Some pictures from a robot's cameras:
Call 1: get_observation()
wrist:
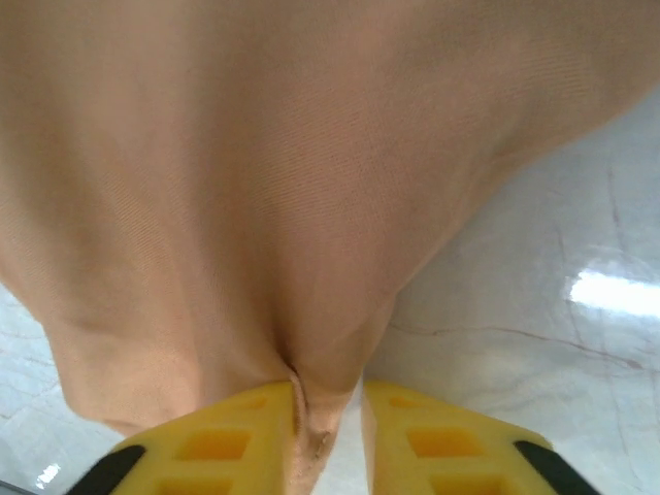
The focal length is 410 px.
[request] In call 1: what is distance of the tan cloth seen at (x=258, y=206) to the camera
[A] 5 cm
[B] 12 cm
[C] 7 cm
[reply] C
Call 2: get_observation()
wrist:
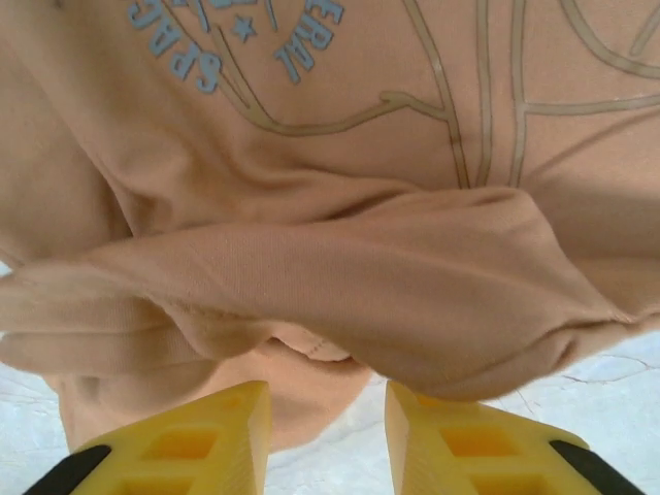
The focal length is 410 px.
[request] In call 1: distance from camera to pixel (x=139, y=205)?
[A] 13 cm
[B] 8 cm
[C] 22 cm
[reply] B
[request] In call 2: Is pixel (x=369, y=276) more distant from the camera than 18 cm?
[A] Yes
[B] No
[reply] B
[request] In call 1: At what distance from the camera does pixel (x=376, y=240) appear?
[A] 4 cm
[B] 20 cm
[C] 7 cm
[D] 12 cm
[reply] C
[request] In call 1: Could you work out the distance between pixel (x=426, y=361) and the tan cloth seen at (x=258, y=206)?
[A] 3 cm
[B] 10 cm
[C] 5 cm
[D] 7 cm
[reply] C
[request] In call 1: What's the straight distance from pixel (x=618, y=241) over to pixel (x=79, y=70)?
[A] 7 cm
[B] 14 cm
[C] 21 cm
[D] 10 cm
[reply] D
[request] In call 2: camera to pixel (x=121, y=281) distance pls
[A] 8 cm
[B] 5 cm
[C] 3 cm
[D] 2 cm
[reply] A
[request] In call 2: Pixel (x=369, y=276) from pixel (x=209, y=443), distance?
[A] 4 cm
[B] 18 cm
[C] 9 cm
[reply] A
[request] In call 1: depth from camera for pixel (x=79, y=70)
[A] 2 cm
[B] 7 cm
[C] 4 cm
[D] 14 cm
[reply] B
